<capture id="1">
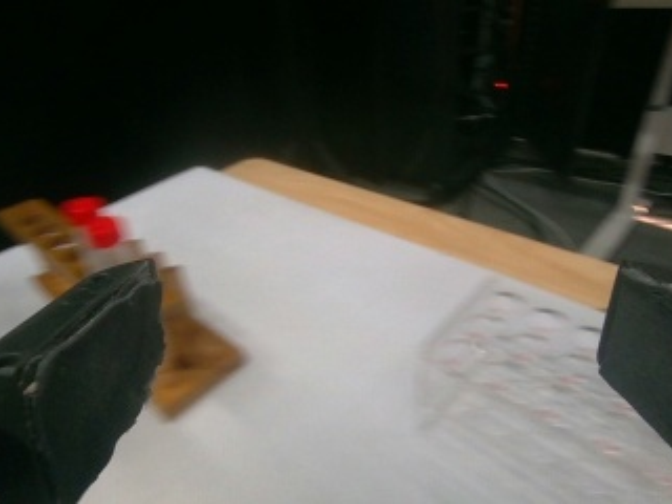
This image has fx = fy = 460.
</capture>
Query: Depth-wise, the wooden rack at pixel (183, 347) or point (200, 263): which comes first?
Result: the wooden rack at pixel (183, 347)
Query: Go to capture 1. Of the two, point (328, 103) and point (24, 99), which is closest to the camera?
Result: point (24, 99)
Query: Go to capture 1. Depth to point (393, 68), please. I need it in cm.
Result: around 143.4 cm
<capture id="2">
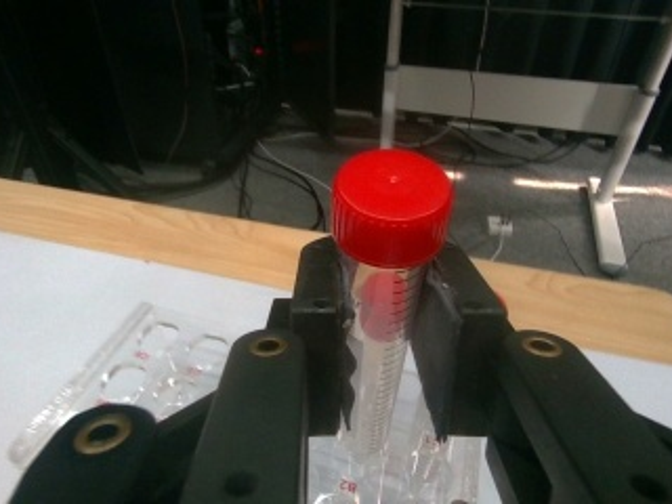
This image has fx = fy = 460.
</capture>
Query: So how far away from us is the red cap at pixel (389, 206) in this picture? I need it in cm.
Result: around 6.4 cm
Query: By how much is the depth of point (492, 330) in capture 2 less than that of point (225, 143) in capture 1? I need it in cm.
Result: 137.9 cm
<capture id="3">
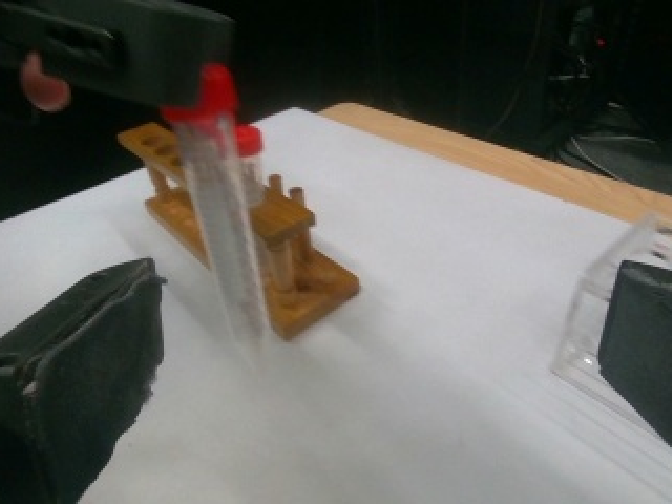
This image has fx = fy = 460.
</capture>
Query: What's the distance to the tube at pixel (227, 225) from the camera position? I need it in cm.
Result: around 14.7 cm
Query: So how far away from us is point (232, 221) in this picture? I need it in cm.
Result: around 14.7 cm
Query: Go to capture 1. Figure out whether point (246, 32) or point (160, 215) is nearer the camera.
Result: point (160, 215)
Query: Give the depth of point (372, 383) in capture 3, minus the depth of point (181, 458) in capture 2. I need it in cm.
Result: 20.9 cm
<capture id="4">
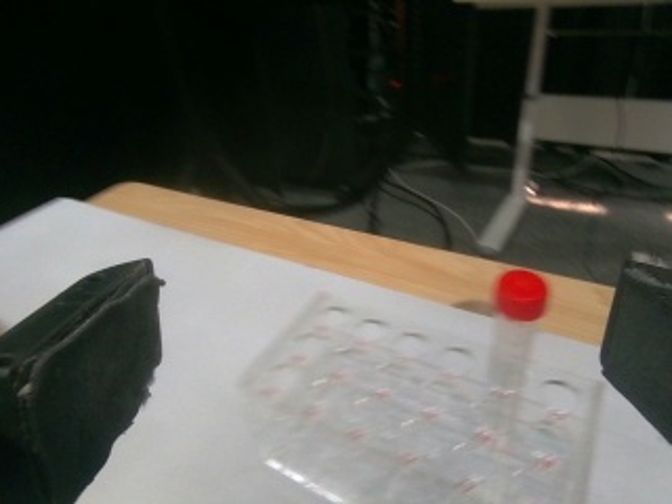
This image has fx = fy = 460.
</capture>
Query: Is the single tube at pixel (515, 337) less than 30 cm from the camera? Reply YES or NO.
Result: YES
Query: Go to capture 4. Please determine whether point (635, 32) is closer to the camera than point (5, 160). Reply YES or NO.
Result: NO
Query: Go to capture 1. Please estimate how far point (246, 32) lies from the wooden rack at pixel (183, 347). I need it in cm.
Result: around 133.8 cm
